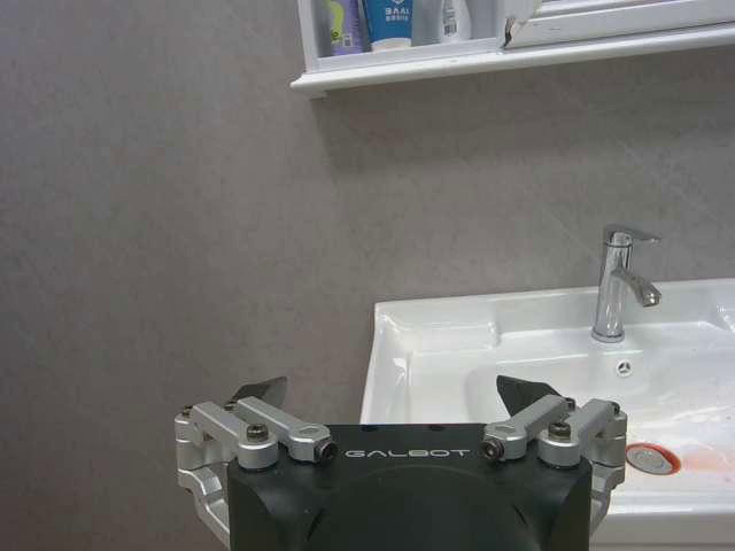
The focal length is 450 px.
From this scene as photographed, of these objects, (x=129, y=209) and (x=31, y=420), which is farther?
(x=31, y=420)

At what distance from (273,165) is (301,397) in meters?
0.464

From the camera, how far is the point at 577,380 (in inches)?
28.62

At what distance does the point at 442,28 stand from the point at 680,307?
61.7cm

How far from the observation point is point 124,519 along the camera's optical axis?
107.1 cm

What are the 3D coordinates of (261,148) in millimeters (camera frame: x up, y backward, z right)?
(232, -786, -189)

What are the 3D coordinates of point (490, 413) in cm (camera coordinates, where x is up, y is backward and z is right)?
(-20.1, -68.5, 18.4)

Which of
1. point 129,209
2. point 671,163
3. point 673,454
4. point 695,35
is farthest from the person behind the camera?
point 129,209

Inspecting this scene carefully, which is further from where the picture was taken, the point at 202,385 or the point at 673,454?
the point at 202,385

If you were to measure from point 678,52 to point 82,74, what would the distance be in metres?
0.975

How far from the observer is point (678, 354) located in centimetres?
71.1

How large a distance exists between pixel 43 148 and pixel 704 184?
115.9cm

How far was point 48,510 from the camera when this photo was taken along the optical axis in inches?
42.48

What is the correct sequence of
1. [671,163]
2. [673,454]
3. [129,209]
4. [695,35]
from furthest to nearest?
[129,209], [671,163], [673,454], [695,35]

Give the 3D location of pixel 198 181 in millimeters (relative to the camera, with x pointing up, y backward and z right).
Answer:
(180, -812, -309)

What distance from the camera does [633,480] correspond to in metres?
0.631

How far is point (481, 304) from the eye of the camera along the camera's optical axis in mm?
813

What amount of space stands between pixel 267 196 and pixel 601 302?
1.973ft

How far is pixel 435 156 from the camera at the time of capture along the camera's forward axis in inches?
30.19

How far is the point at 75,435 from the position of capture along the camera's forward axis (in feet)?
3.295

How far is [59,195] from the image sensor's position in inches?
33.07

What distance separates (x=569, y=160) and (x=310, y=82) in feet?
1.443

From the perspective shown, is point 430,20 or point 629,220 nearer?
point 430,20
